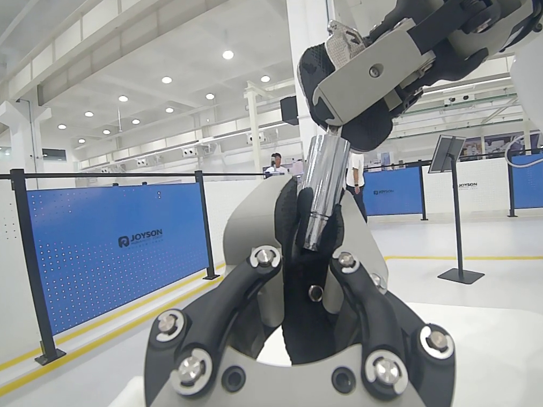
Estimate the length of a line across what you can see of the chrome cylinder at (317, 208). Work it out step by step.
Actual size ≈ 5.1 cm
Endpoints: (310, 250), (331, 134)
Apparent size = √((331 − 310)² + (250 − 134)²) = 118 px
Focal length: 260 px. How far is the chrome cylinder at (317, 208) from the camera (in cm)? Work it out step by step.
Depth = focal length × actual size / apparent size = 260 × 5.1 / 118 = 11.2 cm
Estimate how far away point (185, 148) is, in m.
5.96
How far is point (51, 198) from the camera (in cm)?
163.0
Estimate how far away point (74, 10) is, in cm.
372.2
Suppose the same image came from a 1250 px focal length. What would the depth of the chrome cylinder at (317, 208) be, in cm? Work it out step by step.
Depth = focal length × actual size / apparent size = 1250 × 5.1 / 118 = 54.0 cm
